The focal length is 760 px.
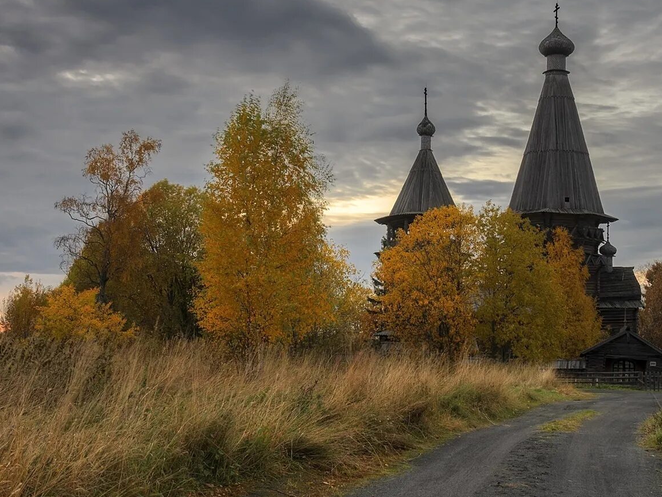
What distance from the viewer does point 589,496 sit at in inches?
363

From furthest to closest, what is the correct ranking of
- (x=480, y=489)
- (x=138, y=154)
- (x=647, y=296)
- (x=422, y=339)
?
(x=647, y=296) > (x=138, y=154) > (x=422, y=339) > (x=480, y=489)

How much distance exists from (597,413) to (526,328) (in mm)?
20234

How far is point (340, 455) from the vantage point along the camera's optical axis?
10.6m

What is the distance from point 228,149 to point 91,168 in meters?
22.0

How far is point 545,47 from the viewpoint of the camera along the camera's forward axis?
64.3 m

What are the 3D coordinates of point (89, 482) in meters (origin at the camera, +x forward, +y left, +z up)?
(6.92, 2.08, -2.02)

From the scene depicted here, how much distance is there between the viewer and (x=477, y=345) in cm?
4518

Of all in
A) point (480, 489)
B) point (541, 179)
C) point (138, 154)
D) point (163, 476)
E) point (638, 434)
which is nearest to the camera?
point (163, 476)

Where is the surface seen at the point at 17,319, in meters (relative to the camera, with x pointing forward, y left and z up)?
(30.62, 12.03, -2.70)

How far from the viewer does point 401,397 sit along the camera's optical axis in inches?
559

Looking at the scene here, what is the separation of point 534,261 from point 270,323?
21767 millimetres

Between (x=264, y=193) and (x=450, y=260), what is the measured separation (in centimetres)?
1590

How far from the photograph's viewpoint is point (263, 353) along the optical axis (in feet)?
56.9

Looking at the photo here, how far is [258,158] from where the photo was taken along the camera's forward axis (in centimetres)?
2394

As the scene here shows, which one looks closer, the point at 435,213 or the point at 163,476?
the point at 163,476

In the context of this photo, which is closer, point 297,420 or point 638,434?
point 297,420

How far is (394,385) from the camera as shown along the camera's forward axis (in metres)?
14.6

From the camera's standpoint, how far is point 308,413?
11507 mm

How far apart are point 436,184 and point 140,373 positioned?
60201mm

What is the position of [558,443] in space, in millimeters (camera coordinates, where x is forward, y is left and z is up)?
(13862, -4189, -3570)

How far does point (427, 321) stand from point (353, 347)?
14045 millimetres

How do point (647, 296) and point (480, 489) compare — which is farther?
point (647, 296)
